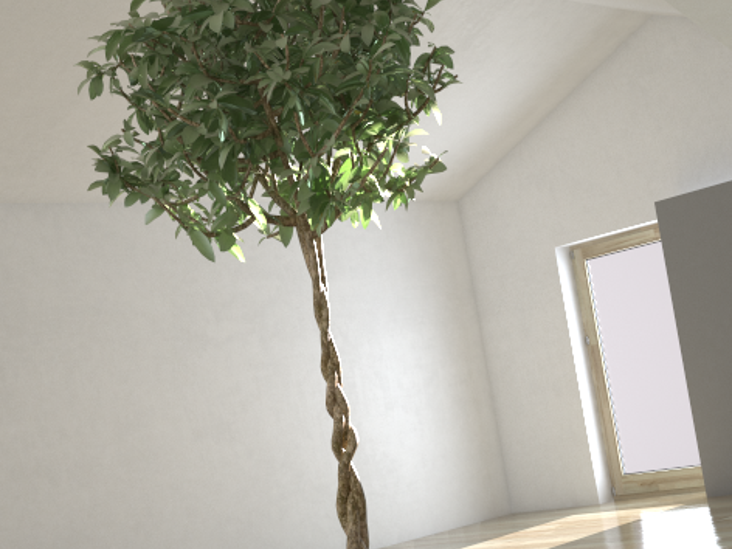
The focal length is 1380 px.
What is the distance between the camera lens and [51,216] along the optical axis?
947cm

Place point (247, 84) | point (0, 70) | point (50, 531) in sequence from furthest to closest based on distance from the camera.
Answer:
point (50, 531), point (0, 70), point (247, 84)

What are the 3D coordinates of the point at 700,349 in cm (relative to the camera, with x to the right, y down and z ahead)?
(245, 55, 993)

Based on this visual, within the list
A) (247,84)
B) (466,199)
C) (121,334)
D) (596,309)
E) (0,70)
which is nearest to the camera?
(247,84)

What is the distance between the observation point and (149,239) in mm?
9932

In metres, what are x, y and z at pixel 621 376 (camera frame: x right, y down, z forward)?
(2.09, 0.83, 11.13)

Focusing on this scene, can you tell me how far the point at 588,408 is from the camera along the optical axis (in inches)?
442

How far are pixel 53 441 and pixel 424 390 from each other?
3.36 metres

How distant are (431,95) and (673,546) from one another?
208 inches

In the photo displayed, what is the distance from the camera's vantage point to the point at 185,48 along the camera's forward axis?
98.5 inches

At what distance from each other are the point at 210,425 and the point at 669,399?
3.61 meters

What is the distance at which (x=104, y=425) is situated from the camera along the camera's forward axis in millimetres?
9398

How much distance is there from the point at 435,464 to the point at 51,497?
11.2 feet

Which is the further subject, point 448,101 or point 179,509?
point 448,101

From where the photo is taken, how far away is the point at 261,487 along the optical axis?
399 inches

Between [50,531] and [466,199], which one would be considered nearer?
[50,531]

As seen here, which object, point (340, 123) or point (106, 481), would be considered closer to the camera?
point (340, 123)

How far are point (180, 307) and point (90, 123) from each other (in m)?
1.68

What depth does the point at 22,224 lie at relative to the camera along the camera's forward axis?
931cm

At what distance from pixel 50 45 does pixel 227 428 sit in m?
3.20

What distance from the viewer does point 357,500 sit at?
2764 mm

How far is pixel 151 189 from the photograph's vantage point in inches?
113

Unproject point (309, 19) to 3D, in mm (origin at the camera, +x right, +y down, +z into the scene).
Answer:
(-101, -472, 2622)
